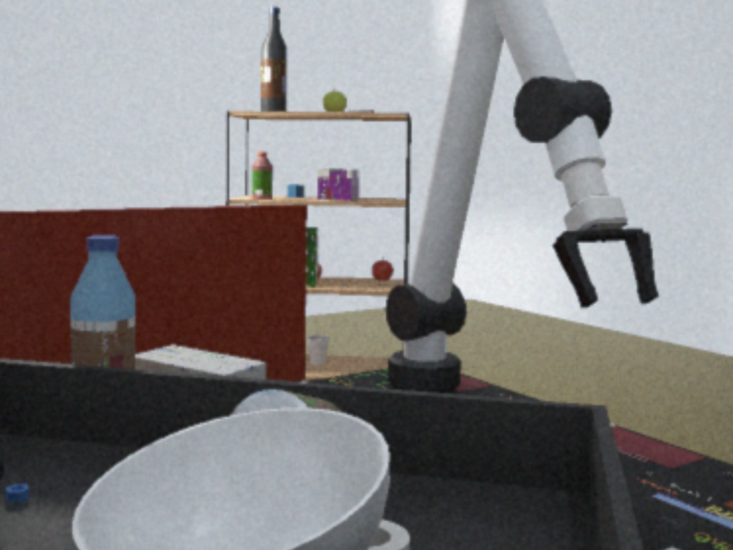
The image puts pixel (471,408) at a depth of 74.3 centimeters.
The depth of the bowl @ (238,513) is 60.1 centimeters.
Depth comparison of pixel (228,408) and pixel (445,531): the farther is pixel (228,408).
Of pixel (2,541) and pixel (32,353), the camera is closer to pixel (2,541).
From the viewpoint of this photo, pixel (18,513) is 66.2 centimeters away.
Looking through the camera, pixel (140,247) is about 129.0 centimeters away.
